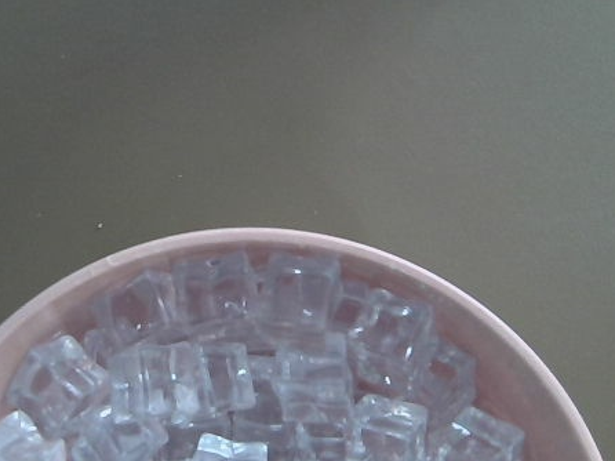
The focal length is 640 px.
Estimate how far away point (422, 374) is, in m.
0.198
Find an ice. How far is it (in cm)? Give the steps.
Pixel: (57, 384)
Edges: (29, 414), (86, 354)
Size in the image = √((86 - 29)² + (414 - 354)²) = 83 px
True size ≈ 2.6 cm
Distance = focal length × true size / size in the image = 640 × 2.6 / 83 = 20.0 cm
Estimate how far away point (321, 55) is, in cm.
26.6
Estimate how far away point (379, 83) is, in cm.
26.6
